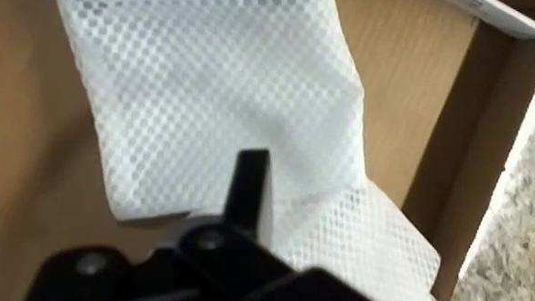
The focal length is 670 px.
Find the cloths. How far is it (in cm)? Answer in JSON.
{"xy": [208, 9], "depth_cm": 35.0}
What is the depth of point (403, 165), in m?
0.454
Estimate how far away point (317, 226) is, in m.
0.378
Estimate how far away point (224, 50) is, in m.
0.356
